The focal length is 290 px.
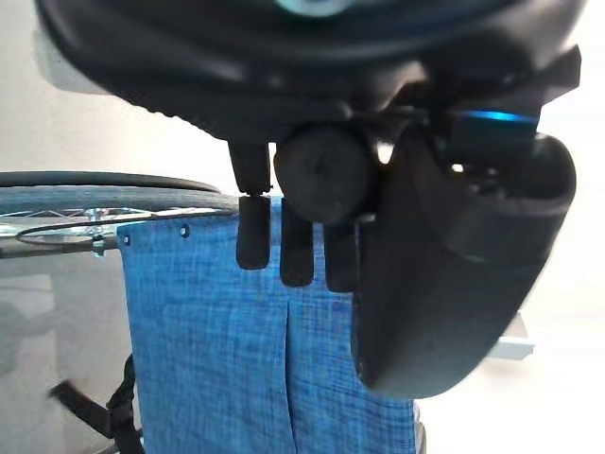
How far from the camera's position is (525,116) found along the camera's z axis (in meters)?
0.049

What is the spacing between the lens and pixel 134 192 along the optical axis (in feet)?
0.568

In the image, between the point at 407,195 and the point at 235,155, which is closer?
the point at 407,195

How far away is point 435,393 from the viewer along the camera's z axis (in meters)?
0.078

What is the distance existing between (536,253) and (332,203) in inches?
1.51

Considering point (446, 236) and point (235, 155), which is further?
point (235, 155)

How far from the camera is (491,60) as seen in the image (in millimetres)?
45

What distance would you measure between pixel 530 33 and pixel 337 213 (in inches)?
1.73

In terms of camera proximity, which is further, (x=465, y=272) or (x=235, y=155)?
(x=235, y=155)

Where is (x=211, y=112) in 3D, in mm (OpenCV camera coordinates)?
(-21, -26, 58)

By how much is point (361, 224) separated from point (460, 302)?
0.026 m

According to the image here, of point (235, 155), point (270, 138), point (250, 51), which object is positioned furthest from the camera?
point (235, 155)

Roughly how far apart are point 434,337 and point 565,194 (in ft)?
0.117

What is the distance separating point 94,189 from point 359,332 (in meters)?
0.160

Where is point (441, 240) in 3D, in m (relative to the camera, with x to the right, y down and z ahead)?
(0.021, 0.000, 0.048)

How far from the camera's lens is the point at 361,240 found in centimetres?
7.5

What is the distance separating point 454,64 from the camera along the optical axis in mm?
45

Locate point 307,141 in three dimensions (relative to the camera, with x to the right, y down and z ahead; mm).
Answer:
(-2, -19, 58)

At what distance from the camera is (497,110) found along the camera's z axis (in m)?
0.049

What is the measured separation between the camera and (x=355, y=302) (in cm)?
8.4

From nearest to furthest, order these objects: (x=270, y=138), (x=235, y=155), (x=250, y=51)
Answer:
(x=250, y=51)
(x=270, y=138)
(x=235, y=155)

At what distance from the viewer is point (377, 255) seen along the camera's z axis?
65 mm
